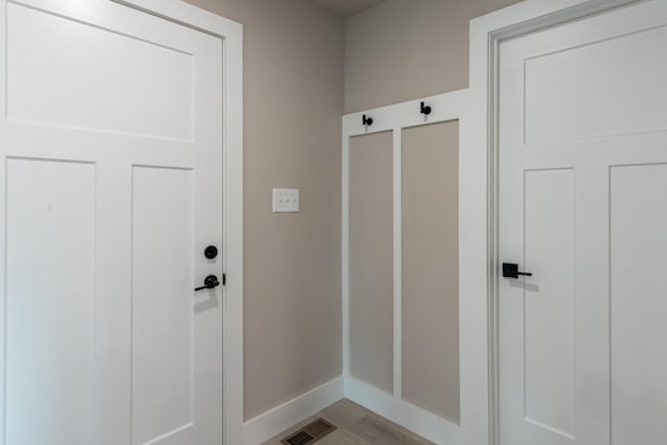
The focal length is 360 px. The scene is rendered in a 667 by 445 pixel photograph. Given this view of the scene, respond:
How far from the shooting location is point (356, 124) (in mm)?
2350

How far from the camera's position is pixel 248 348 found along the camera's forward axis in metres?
1.92

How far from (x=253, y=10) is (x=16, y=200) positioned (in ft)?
4.62

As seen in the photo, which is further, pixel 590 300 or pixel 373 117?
pixel 373 117

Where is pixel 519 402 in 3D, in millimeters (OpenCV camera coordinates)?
(913, 886, 1737)

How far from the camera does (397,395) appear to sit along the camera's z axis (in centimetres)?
215

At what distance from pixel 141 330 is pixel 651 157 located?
2.21 m

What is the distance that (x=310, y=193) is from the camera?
224 cm

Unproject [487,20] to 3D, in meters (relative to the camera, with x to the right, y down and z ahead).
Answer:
(0.75, -0.98, 1.75)

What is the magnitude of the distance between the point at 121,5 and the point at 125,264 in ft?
3.48

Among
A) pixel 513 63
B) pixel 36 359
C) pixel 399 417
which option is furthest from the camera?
pixel 399 417

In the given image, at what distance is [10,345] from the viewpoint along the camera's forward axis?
1.27 m

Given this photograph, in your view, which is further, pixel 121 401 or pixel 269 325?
pixel 269 325

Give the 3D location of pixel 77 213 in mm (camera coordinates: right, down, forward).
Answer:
(-992, -32, 1412)

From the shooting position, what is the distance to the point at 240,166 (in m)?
1.87

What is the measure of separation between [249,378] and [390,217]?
3.98ft

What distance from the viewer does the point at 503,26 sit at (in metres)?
1.70

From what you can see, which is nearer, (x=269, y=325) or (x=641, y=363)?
(x=641, y=363)

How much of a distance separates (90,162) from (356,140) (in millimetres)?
1486

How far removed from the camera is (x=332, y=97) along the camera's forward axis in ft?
7.77

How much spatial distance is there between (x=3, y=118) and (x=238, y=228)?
3.17 ft

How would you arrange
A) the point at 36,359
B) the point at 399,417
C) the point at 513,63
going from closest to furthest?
the point at 36,359 < the point at 513,63 < the point at 399,417

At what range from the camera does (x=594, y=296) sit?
1535mm
